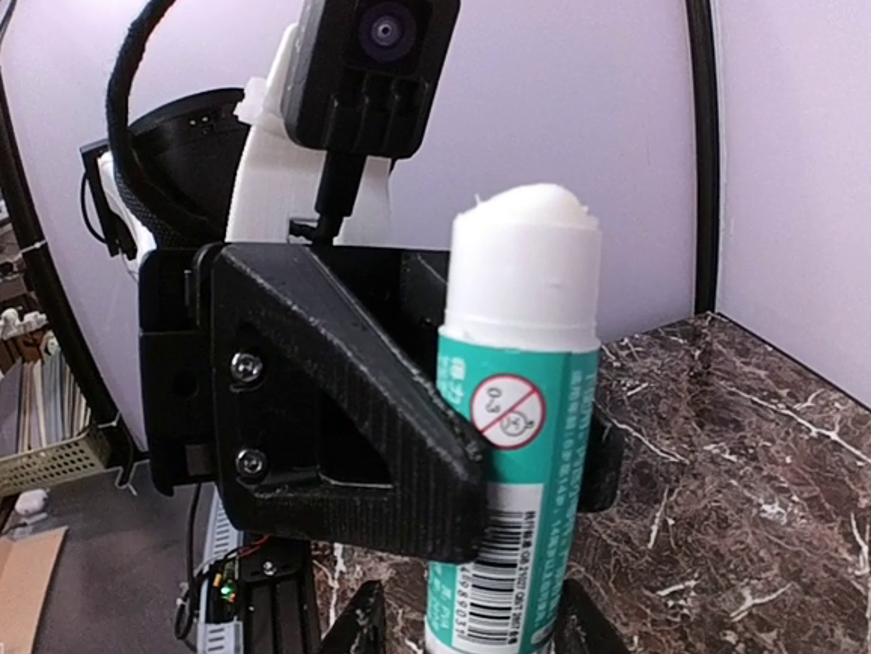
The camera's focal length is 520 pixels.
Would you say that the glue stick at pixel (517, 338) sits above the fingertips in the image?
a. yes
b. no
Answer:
a
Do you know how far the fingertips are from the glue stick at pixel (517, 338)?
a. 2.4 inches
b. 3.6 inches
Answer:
a
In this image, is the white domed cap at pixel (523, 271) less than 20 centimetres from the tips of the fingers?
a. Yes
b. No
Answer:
a
